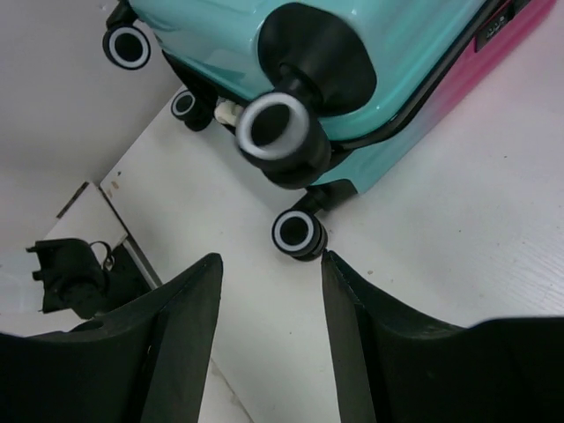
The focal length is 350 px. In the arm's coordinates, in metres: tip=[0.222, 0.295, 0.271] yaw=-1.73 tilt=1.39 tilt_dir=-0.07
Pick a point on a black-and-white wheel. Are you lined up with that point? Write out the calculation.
Black-and-white wheel: at (126, 44)
Going straight down, the gripper lands at: (390, 337)
Offset right in the picture: about -0.097 m
Offset up in the picture: about 0.165 m
Picture right, in the arm's axes = (cos(yaw), sin(yaw)) = (cos(-1.73), sin(-1.73)) = (-0.159, -0.987)
Picture up, in the arm's axes = (-sin(yaw), cos(yaw)) = (0.987, -0.159)
Move = offset right * picture right + offset up * picture up = -0.097 * (-0.159, -0.987) + 0.165 * (0.987, -0.159) = (0.178, 0.070) m
New position = tip + move = (0.222, 0.295) + (0.178, 0.070) = (0.400, 0.365) m
Distance to move = sqrt(0.178^2 + 0.070^2) = 0.191 m
Lined up (within 0.02 m)? 0.191 >= 0.02, so no
